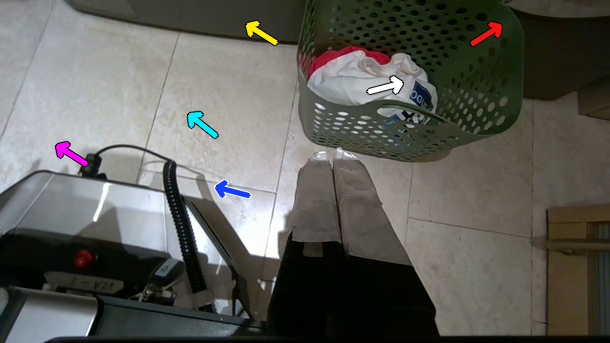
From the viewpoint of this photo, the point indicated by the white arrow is 674 millimetres away.
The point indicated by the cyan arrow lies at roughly 789 millimetres from the camera.
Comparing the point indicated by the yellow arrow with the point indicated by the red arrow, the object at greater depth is the point indicated by the yellow arrow.
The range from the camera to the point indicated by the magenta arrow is 748 millimetres.
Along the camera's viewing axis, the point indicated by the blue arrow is 760 millimetres out.
